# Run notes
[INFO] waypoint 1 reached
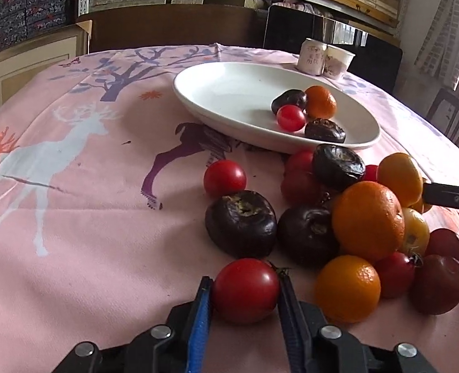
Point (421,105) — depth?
126.4 cm
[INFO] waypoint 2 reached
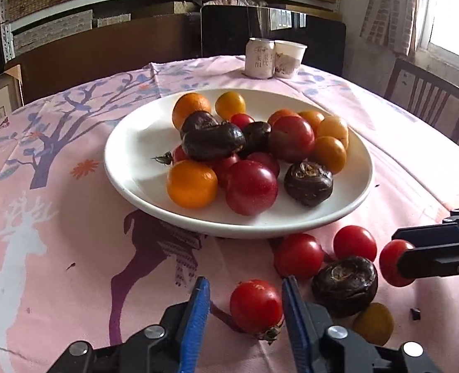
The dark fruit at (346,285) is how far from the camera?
12.0 cm
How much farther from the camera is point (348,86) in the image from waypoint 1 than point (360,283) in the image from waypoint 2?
41.8 cm
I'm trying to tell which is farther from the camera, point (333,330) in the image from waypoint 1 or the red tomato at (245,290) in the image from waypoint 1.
The red tomato at (245,290) in the image from waypoint 1
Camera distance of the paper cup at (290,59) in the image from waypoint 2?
51.3 cm
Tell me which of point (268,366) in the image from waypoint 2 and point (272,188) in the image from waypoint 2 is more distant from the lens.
Point (272,188) in the image from waypoint 2
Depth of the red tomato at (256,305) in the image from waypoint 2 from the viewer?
11.8 cm
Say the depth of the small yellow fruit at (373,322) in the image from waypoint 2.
10.8 cm
